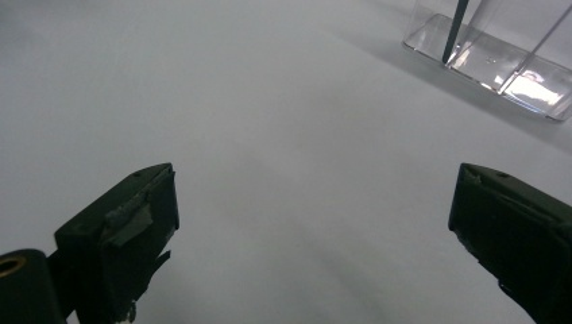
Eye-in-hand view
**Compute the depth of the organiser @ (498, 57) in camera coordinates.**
9.0 inches.

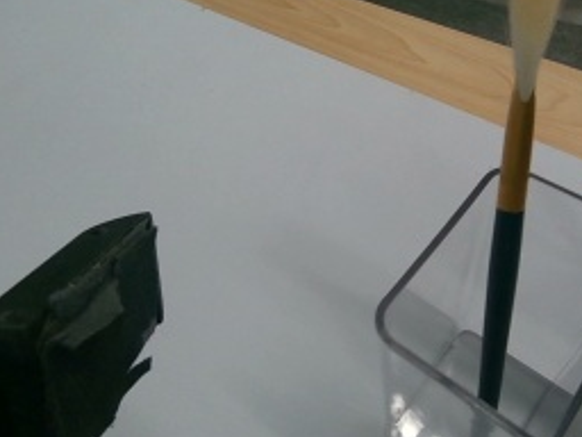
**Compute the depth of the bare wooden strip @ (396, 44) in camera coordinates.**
14.6 inches.

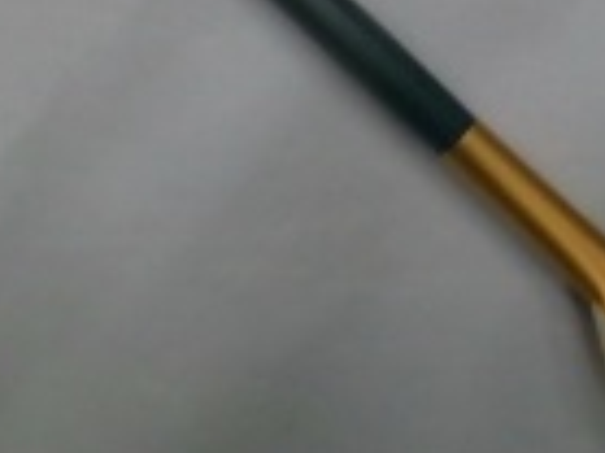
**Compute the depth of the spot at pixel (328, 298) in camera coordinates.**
5.4 inches.

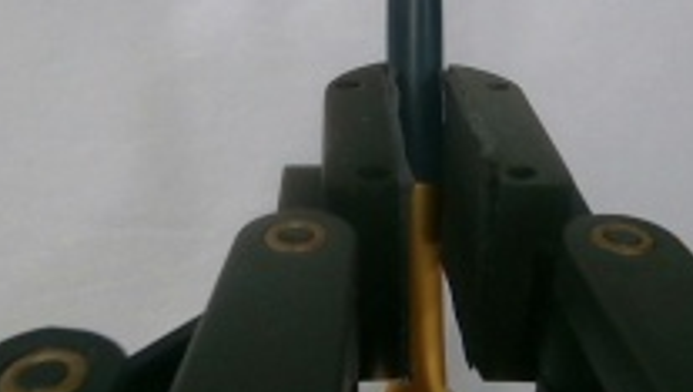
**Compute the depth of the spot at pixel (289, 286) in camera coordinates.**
2.9 inches.

